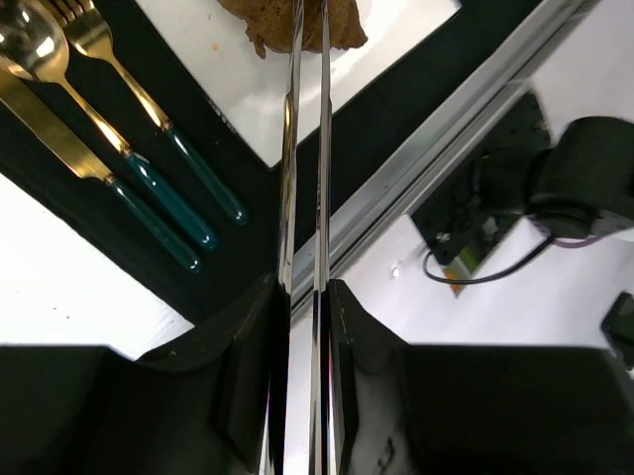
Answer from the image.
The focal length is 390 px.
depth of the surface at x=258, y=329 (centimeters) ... 9.9
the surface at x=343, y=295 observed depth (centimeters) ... 11.9
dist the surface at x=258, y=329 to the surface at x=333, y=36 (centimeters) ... 18.9
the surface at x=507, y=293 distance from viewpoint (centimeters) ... 45.9
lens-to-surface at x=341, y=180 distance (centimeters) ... 31.6
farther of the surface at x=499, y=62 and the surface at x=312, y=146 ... surface at x=499, y=62
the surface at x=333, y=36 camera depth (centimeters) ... 22.3
